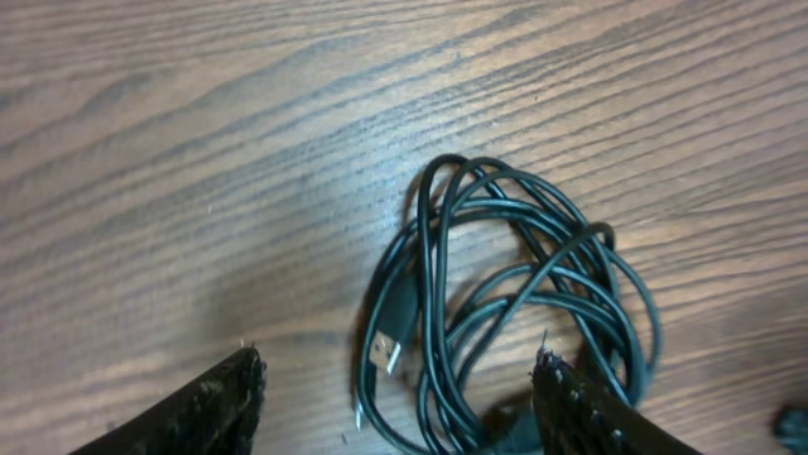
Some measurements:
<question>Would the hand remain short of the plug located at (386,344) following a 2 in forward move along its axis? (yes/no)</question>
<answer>yes</answer>
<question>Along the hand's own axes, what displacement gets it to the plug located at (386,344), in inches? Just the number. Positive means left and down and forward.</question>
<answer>(0.3, 1.9, 2.5)</answer>
